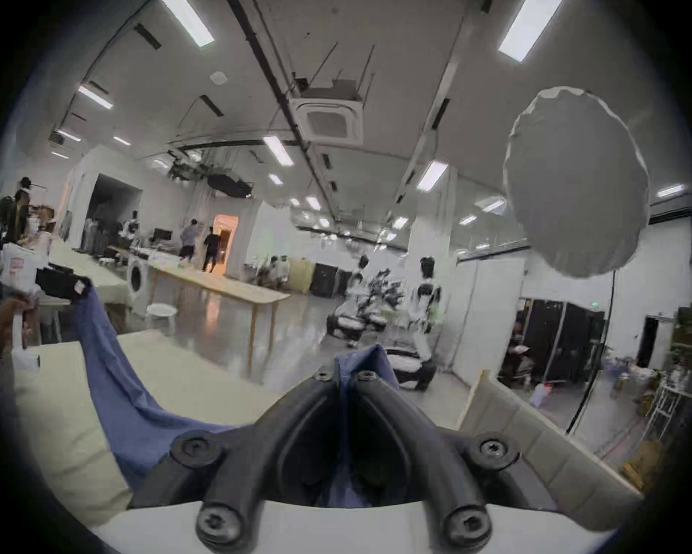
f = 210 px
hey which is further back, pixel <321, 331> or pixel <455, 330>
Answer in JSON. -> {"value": "pixel <321, 331>"}
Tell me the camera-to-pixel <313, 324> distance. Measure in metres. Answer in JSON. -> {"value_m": 4.40}
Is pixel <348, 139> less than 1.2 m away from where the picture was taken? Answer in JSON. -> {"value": false}
